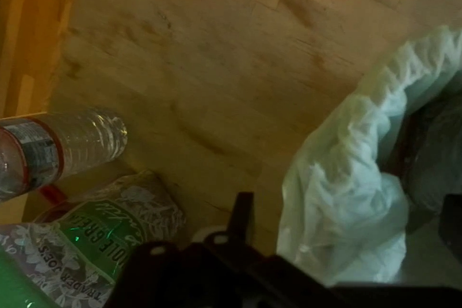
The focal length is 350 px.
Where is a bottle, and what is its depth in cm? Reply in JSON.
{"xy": [32, 149], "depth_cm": 28.1}
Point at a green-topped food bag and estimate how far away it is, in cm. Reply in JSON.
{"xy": [49, 261], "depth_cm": 26.3}
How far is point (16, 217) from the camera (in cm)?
47.5
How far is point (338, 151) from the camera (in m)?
0.136
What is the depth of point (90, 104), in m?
0.401
